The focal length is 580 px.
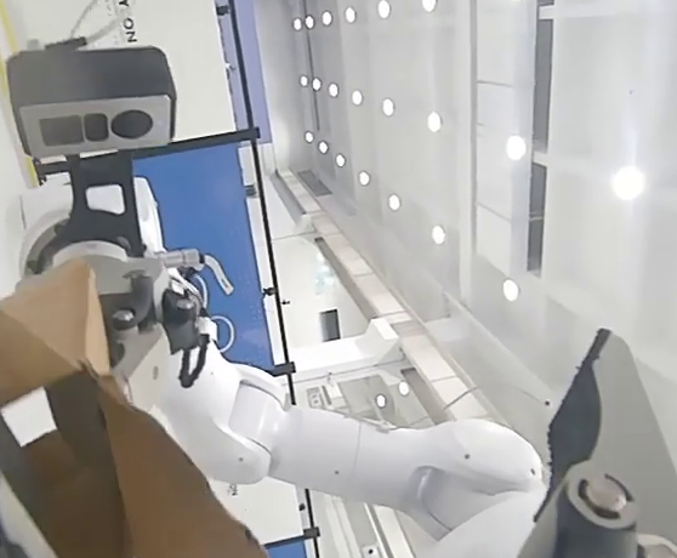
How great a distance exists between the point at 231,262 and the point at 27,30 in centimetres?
155.2

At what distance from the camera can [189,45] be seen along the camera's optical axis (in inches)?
112.16

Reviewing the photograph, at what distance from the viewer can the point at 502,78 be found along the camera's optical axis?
604.3 centimetres

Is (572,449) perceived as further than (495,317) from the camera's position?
No

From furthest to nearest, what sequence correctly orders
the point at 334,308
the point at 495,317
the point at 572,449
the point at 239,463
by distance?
the point at 334,308 > the point at 495,317 > the point at 239,463 > the point at 572,449

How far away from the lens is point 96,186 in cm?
30.7

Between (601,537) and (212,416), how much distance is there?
0.513m

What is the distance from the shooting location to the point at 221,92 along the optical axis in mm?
2989

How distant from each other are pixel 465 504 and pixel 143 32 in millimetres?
2806

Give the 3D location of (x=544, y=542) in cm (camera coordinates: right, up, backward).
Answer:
(2.8, -3.5, -7.8)

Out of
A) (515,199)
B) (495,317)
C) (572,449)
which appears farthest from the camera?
(495,317)

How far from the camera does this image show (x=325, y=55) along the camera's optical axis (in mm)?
8316

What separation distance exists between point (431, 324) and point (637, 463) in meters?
7.349

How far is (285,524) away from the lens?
396.8cm

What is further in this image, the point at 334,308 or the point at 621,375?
the point at 334,308

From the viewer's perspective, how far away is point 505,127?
613.5cm

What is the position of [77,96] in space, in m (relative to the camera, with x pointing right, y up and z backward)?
(-0.107, 0.075, -0.233)

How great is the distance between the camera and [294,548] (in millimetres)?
3826

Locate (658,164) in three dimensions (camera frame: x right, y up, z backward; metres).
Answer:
(2.487, 0.891, -4.713)

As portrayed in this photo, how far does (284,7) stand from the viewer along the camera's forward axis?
819.8 centimetres

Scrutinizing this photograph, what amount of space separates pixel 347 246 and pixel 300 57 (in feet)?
9.261

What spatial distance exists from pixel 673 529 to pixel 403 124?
25.500ft

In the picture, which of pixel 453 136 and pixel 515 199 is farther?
pixel 453 136
